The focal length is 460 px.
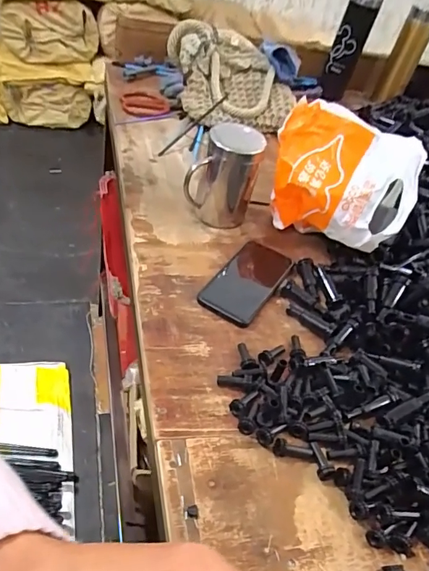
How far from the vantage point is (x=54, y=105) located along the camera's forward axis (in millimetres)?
2137

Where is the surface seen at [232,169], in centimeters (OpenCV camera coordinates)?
(2.1, -15.4, 67.5)

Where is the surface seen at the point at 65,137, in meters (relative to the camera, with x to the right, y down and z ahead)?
(-0.697, -0.670, 2.208)

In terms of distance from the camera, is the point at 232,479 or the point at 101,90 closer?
the point at 232,479

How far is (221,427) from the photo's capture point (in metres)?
0.46

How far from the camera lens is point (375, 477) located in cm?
44.1

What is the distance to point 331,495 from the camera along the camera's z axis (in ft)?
1.41

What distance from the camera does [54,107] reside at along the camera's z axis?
2142 mm

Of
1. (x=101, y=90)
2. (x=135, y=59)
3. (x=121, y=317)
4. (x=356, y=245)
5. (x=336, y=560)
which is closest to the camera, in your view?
(x=336, y=560)

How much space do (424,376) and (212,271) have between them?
0.954 feet

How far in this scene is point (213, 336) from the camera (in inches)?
21.54

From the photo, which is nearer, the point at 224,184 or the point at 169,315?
the point at 169,315

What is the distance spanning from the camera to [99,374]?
132.6 centimetres

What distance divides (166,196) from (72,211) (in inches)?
43.86

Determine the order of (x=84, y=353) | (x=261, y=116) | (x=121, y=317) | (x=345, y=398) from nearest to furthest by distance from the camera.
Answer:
(x=345, y=398)
(x=261, y=116)
(x=121, y=317)
(x=84, y=353)

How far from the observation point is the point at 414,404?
50.2cm

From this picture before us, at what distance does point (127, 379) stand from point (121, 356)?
0.403ft

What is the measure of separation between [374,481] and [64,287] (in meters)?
1.30

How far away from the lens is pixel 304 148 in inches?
26.31

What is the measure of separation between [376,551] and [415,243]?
0.45m

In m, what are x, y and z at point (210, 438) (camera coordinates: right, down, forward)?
(-0.004, 0.156, 0.445)

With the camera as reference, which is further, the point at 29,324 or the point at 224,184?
the point at 29,324

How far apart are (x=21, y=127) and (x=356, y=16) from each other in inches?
64.98
